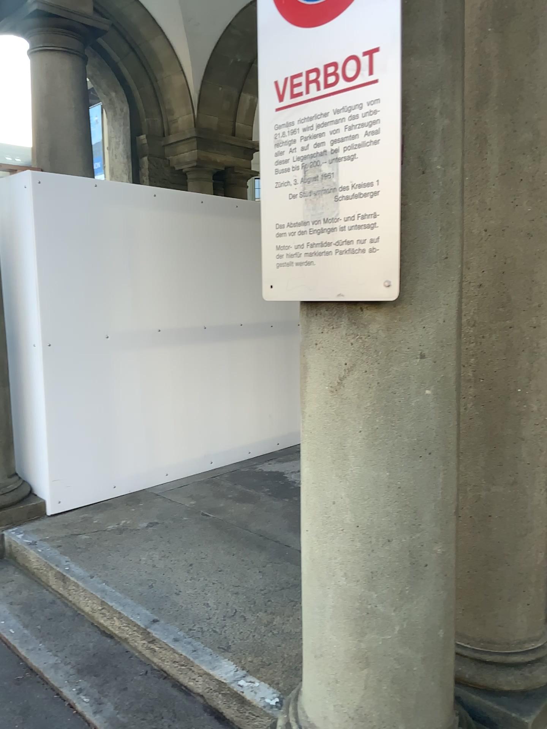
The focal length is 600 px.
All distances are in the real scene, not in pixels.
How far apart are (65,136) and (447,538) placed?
3446mm

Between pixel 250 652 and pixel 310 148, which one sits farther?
pixel 250 652

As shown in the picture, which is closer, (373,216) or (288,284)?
(373,216)

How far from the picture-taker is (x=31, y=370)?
379cm

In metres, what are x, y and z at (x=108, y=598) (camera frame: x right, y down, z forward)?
(-0.77, 1.14, 2.84)

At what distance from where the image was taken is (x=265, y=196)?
1.53m

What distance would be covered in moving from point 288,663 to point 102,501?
6.93 ft

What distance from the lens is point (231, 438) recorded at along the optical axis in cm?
487

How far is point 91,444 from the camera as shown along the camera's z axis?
397 centimetres

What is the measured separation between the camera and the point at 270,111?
149 centimetres

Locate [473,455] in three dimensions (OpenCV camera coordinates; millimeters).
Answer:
(657, 325, 1979)

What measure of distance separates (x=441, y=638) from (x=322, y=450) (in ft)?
1.84

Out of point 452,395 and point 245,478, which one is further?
point 245,478

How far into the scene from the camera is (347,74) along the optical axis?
131 cm

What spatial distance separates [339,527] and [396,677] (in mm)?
395

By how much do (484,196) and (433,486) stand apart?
95 centimetres

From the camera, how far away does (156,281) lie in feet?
14.0

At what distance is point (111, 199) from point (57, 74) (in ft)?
2.67

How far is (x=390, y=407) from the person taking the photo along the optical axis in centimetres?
141

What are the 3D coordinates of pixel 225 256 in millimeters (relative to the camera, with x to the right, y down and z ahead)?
(-369, -783, 4723)

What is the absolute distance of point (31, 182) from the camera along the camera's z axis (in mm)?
3656

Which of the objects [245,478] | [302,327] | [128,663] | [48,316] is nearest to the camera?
[302,327]

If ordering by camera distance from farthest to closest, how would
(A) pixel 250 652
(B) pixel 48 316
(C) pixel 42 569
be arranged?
(B) pixel 48 316
(C) pixel 42 569
(A) pixel 250 652
